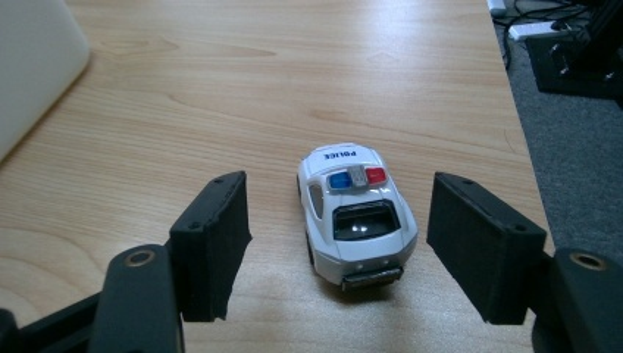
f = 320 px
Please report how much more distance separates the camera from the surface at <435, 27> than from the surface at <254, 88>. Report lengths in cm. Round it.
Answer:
Roughly 3cm.
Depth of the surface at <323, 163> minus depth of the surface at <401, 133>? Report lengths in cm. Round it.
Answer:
Roughly -4cm.
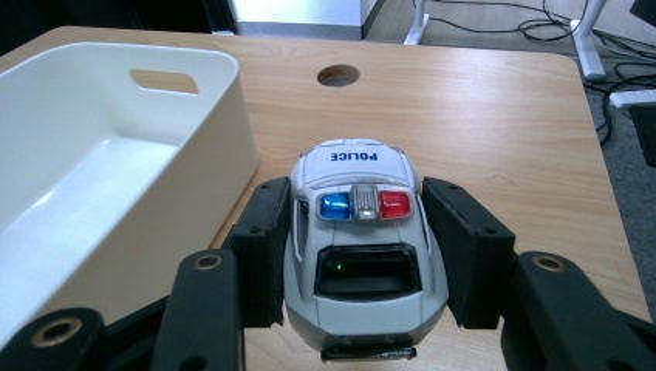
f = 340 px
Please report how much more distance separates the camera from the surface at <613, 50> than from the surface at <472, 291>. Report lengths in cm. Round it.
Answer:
Roughly 144cm.
